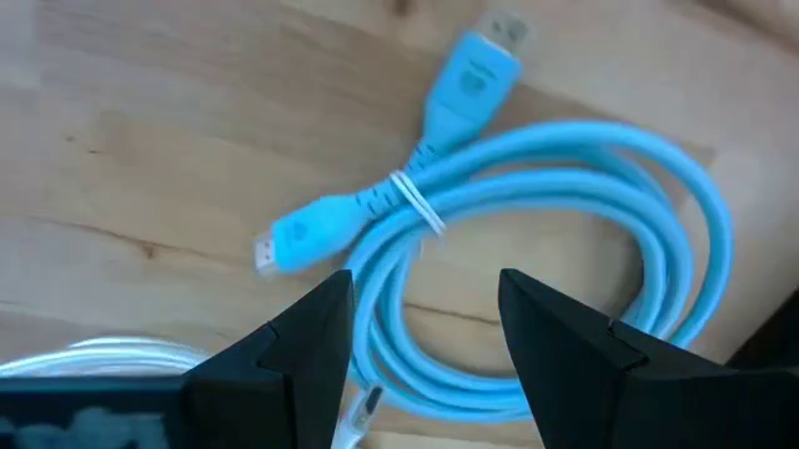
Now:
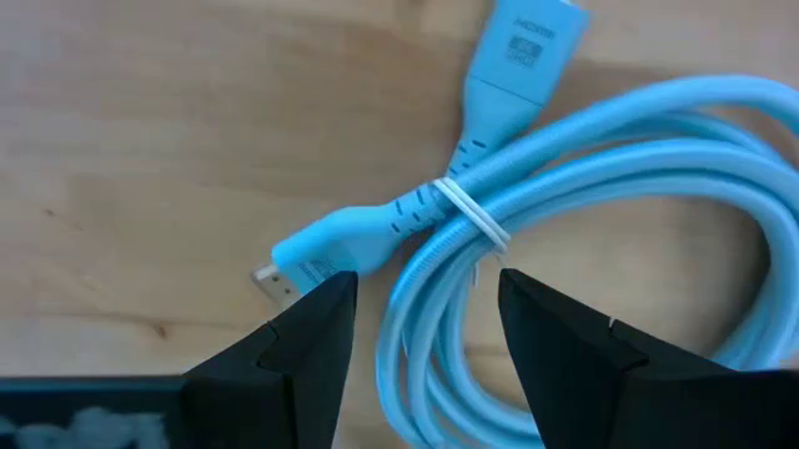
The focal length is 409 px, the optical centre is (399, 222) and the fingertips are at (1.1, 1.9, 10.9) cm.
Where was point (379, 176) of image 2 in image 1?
[352, 155]
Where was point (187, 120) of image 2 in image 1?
[200, 82]
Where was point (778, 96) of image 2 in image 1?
[660, 148]
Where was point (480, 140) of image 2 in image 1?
[432, 145]
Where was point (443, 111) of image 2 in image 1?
[412, 110]
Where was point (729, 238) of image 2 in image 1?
[616, 249]
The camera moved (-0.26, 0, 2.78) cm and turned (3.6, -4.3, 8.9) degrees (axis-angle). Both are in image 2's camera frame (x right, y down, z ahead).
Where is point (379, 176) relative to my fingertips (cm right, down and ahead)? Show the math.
In image 1: (352, 155)
Lens distortion: small, but the parallax is too slight for a reliable depth
Depth by eye ≈ 11.0 cm
Right of the camera = (x - centre x) · depth / focal length = (379 - 399) · 11.0 / 409 = -0.5 cm
Down from the camera = (y - centre y) · depth / focal length = (176 - 222) · 11.0 / 409 = -1.2 cm
From the fingertips = (right, down, depth) - fingertips = (-0.5, -1.2, 11.0) - (1.1, 1.9, 10.9) = (-1.6, -3.1, 0.1) cm
Would the fingertips close on that exact spot? no
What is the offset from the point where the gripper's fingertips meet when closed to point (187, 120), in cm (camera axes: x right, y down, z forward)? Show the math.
In image 1: (200, 82)
Lens distortion: small
Corrected for the turn = (200, 82) rotated by (-3.6, 4.3, -8.9) degrees = (223, 143)
Disparity in x = 223 - 187 = 36 px
Pixels from centre = 223 - 399 = -176 px
Depth = (focal length · move right - pixels from centre · move ahead) / disparity = (409 · (-0.26) - (-176) · 2.78) / 36 = (-106.34 - (-489.28)) / 36 = 382.94 / 36 = 10.6 cm
Right of the camera = (x - centre x) · depth / focal length = (187 - 399) · 10.6 / 409 = -5.5 cm
Down from the camera = (y - centre y) · depth / focal length = (120 - 222) · 10.6 / 409 = -2.6 cm
From the fingertips = (right, down, depth) - fingertips = (-5.5, -2.6, 10.6) - (1.1, 1.9, 10.9) = (-6.6, -4.5, -0.3) cm
Would the fingertips close on that exact spot? no
